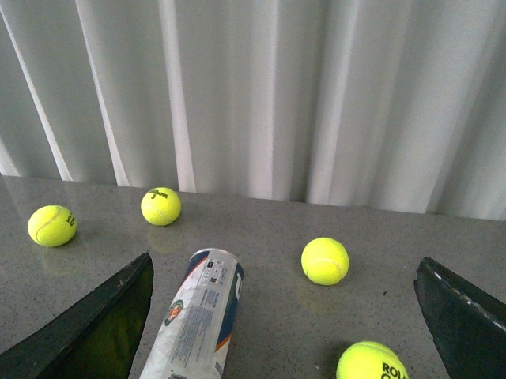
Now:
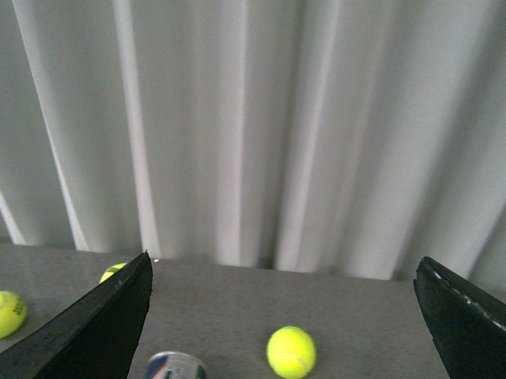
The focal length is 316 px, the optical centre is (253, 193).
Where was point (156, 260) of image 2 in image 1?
[191, 193]
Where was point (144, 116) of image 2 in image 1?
[179, 40]
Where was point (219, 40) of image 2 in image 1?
out of view
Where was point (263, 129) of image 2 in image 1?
[296, 50]
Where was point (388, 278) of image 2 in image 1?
[424, 211]
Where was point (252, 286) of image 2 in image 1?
[285, 215]
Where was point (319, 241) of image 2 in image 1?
[352, 171]
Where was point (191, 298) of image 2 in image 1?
[226, 222]
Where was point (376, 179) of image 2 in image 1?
[413, 102]
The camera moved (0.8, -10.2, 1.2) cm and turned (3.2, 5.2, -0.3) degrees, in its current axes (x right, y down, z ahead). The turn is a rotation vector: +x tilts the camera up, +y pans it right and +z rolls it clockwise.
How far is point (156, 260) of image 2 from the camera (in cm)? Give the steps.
Same point in image 1: (191, 193)
Lens distortion: small
Without the rotation = (191, 193) rotated by (-3.2, -5.2, 0.3) degrees = (160, 210)
Parallax in y = 210 − 260 = -50 px
Pixels from centre = 210 − 193 = 17 px
Depth = (focal length × move down − pixels from centre × move ahead) ÷ parallax = (316 × (-10.2) − 17 × 1.2) ÷ (-50) = (-3223.2 − 20.4) ÷ (-50) = -3243.6 ÷ (-50) = 64.9 cm
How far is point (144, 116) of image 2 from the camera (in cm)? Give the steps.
Same point in image 1: (179, 40)
Lens distortion: small
Without the rotation = (179, 40) rotated by (-3.2, -5.2, 0.3) degrees = (151, 57)
Parallax in y = 57 − 116 = -59 px
Pixels from centre = 57 − 193 = -136 px
Depth = (focal length × move down − pixels from centre × move ahead) ÷ parallax = (316 × (-10.2) − (-136) × 1.2) ÷ (-59) = (-3223.2 − (-163.2)) ÷ (-59) = -3060 ÷ (-59) = 51.9 cm
